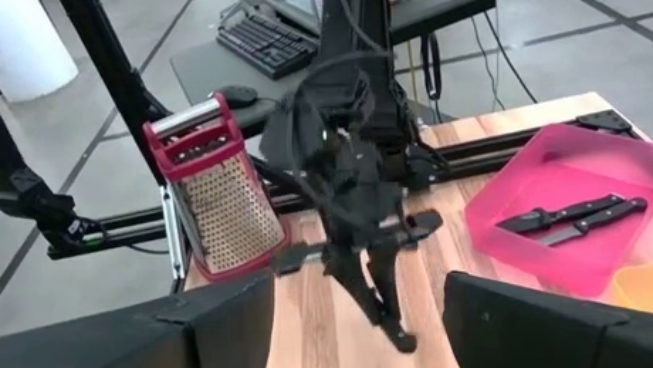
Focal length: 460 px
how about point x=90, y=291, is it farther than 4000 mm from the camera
No.
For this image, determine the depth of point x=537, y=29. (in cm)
342.0 cm.
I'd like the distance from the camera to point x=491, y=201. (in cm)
65.9 cm.
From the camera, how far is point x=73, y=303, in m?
1.981 m.
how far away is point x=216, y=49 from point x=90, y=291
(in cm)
130.9 cm.
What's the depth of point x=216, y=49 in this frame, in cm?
141.2 cm.
